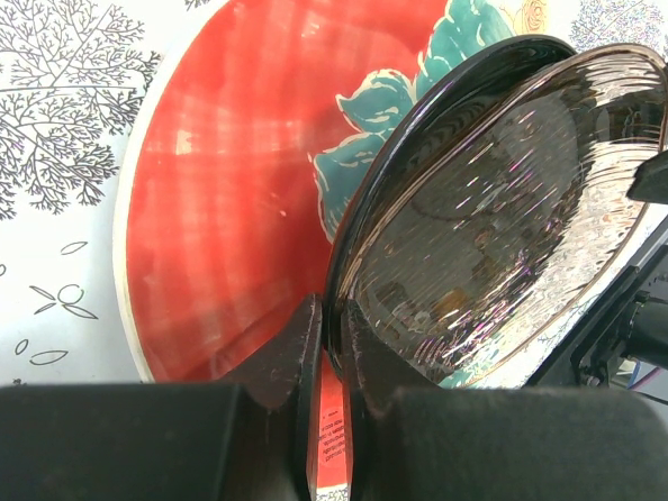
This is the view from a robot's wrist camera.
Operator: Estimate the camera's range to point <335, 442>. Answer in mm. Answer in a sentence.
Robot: The camera sees point <335, 442> at a depth of 190 mm.
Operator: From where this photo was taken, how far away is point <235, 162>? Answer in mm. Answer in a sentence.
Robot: The scene depth at point <235, 162> is 144 mm.
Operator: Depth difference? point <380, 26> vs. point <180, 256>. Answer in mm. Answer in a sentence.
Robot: Taking point <180, 256> as the reference, point <380, 26> is farther away by 31 mm.
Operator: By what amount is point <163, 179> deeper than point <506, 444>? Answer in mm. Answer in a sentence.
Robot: The extra depth of point <163, 179> over point <506, 444> is 93 mm.
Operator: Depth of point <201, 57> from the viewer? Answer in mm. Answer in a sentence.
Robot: The scene depth at point <201, 57> is 121 mm.
